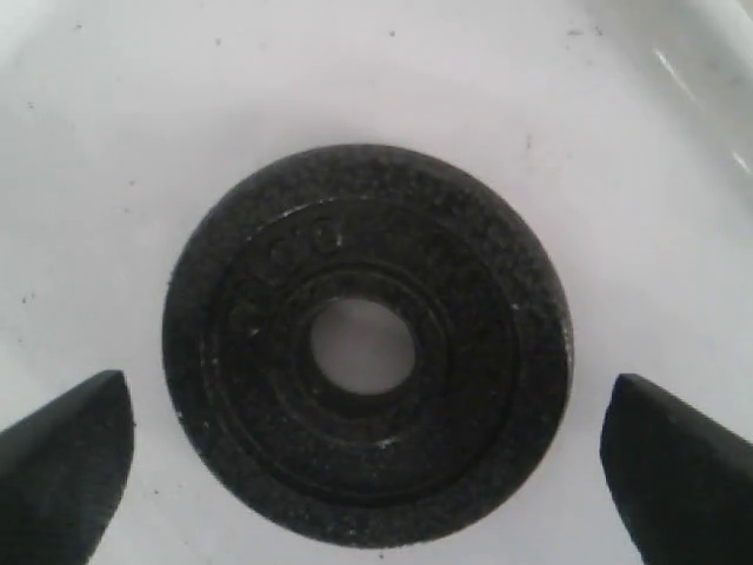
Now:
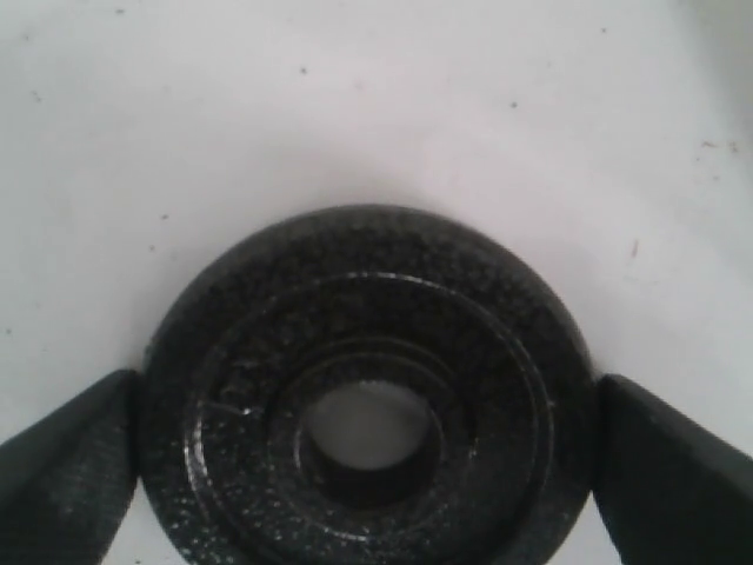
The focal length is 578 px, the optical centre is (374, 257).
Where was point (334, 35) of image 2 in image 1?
[244, 55]
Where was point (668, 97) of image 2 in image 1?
[487, 48]
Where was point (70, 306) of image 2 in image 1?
[100, 279]
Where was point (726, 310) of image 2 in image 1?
[581, 205]
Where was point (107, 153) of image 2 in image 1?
[111, 165]
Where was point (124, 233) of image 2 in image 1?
[128, 219]
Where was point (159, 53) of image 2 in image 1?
[134, 91]
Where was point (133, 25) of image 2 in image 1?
[116, 76]
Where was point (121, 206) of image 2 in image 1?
[124, 200]
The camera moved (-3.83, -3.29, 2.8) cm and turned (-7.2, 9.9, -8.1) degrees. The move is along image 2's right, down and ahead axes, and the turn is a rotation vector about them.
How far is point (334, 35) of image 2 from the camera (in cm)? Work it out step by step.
Match in image 1: (244, 55)
Lens distortion: small
Corrected for the turn = (244, 55) rotated by (7.2, -9.9, 8.1) degrees = (162, -71)
Parallax in x = 162 − 334 = -172 px
Pixels from centre = 162 − 374 = -212 px
Depth = (focal length × move right − pixels from centre × move ahead) / parallax = (578 × (-3.83) − (-212) × 2.8) / (-172) = (-2213.74 − (-593.6)) / (-172) = -1620.14 / (-172) = 9.4 cm
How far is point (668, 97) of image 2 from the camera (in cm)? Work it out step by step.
Match in image 1: (487, 48)
Lens distortion: small
Corrected for the turn = (487, 48) rotated by (7.2, -9.9, 8.1) degrees = (423, -20)
Parallax in x = 423 − 668 = -245 px
Pixels from centre = 423 − 374 = 49 px
Depth = (focal length × move right − pixels from centre × move ahead) / parallax = (578 × (-3.83) − 49 × 2.8) / (-245) = (-2213.74 − 137.2) / (-245) = -2350.94 / (-245) = 9.6 cm
